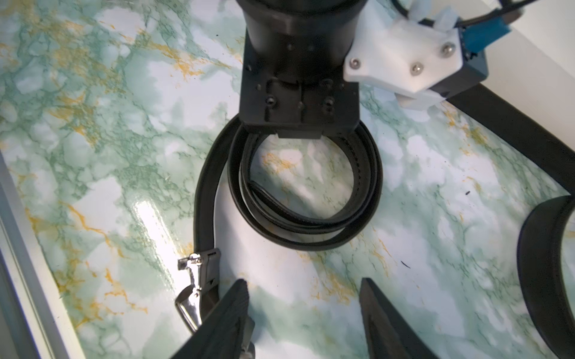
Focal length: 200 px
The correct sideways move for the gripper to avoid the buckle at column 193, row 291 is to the right.
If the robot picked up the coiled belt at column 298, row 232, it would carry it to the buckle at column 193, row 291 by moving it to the left in the frame.
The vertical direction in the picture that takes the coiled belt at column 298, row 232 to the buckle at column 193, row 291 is down.
